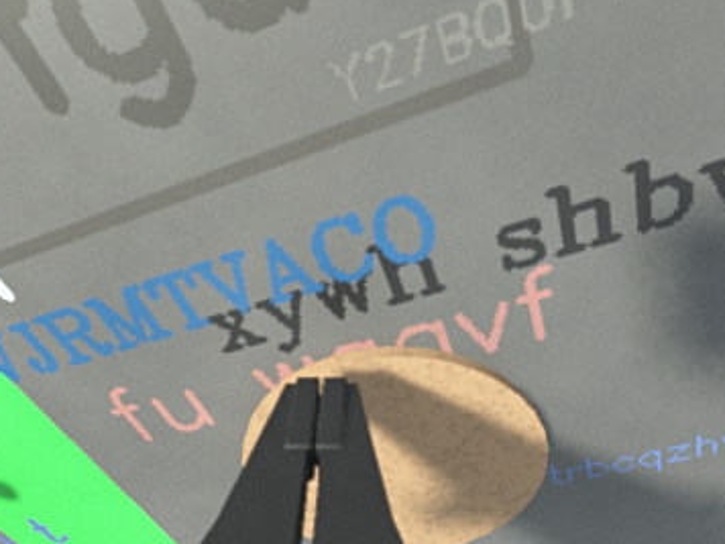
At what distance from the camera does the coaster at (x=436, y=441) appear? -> 5.3in
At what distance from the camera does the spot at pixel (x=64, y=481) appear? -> 6.1in
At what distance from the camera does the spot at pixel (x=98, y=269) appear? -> 4.4in
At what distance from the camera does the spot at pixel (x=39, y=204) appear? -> 4.1in
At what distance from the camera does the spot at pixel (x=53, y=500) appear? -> 6.3in
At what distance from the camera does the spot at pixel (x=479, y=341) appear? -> 4.8in
